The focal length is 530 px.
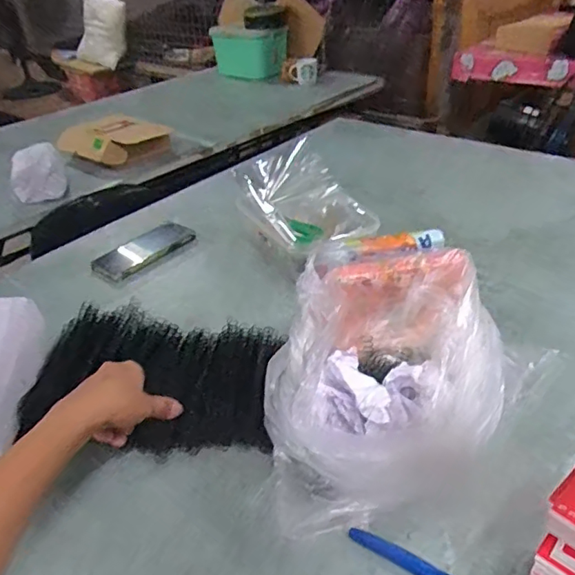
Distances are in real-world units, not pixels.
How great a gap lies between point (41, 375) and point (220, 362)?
20.3 centimetres

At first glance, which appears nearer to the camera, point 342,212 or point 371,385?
point 371,385

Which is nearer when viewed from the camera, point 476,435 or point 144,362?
point 476,435

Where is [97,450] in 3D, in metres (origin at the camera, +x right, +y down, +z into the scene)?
(-0.199, 0.171, 0.551)

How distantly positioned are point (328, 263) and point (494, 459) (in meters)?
0.268

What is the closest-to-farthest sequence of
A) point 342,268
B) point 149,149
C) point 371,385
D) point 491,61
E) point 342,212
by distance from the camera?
point 371,385, point 342,268, point 342,212, point 149,149, point 491,61

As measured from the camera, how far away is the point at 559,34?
1.946 metres

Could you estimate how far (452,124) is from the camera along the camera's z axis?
217.5cm

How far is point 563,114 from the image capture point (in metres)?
1.697

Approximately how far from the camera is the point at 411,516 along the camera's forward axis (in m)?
0.460

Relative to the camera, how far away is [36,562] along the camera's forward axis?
1.560 ft

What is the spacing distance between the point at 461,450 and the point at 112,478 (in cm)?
34.8

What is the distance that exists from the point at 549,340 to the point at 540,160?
2.164ft

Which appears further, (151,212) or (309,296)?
(151,212)

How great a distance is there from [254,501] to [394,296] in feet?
0.889

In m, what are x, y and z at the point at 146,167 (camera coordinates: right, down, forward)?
(-0.451, -0.385, 1.683)

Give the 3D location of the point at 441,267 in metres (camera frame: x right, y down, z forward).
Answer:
(0.174, -0.022, 0.595)

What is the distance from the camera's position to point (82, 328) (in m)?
0.656

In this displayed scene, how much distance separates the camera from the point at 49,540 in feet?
1.619

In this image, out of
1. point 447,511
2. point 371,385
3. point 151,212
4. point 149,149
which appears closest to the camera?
point 447,511

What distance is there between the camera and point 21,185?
159.4 cm

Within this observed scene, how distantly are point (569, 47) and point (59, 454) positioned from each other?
6.953ft

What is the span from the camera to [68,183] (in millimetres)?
1665
